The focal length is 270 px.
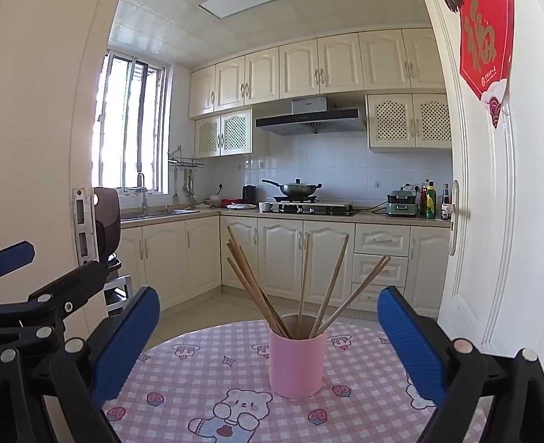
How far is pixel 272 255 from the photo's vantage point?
2.236 meters

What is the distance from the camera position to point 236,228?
7.799 ft

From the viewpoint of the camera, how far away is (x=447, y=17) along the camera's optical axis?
1.861 ft

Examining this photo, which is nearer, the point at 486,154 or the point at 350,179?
the point at 486,154

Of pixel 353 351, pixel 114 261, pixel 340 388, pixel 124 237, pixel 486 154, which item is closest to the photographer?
pixel 340 388

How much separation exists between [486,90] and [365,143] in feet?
6.234

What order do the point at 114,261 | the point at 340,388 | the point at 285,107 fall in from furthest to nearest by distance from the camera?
the point at 285,107, the point at 114,261, the point at 340,388

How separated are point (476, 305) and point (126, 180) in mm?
2558

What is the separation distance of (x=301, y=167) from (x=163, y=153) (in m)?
1.365

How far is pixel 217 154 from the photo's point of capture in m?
2.727

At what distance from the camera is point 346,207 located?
212.1cm

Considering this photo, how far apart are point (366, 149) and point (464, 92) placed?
5.599ft

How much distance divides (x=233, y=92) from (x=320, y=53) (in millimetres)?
916

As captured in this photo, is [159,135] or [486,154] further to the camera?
[159,135]

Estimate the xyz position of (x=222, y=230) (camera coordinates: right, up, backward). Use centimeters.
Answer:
(-44.8, -8.5, -244.2)

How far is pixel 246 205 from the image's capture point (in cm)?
265.1

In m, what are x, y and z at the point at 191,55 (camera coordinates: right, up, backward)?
(-0.808, 1.656, -2.307)

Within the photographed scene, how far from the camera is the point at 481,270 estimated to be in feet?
1.795

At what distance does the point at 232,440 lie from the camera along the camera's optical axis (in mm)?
252

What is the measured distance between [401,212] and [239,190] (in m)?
1.716

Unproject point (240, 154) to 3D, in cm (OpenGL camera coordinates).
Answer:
(-30.8, 64.6, -260.5)

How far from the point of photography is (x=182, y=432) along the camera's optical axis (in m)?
0.256

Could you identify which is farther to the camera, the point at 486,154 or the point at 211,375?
the point at 486,154
